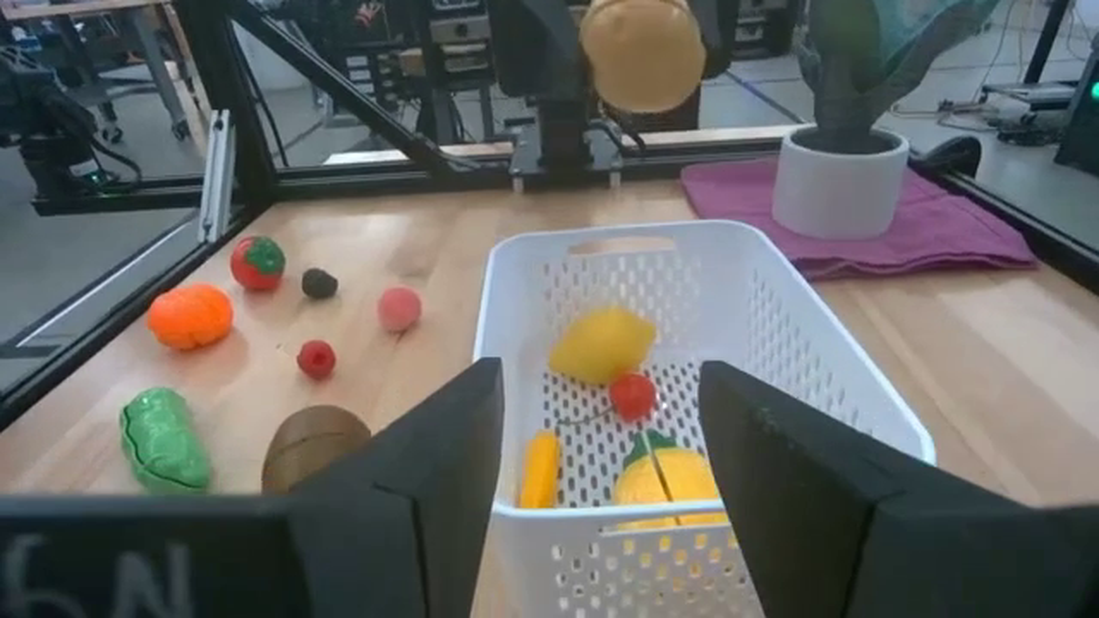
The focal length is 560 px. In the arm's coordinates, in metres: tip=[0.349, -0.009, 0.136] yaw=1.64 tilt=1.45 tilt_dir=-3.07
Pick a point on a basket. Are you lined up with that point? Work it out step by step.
Basket: pixel (699, 273)
Spot straight below the gripper: below the picture
Gap right in the picture ≈ 0.076 m
Gap up in the picture ≈ 0.216 m
Picture right, in the arm's axes = (cos(yaw), sin(yaw)) = (cos(1.64), sin(1.64)) = (-0.069, 0.998)
Picture up, in the arm's axes = (-sin(yaw), cos(yaw)) = (-0.998, -0.069)
Move = gap right * picture right + gap up * picture up = 0.076 * (-0.069, 0.998) + 0.216 * (-0.998, -0.069) = (-0.221, 0.061) m
New position = tip + move = (0.349, -0.009) + (-0.221, 0.061) = (0.128, 0.052) m
Length of the move = sqrt((-0.221)^2 + 0.061^2) = 0.229 m
Lined up (within 0.02 m)? 0.229 >= 0.02, so no
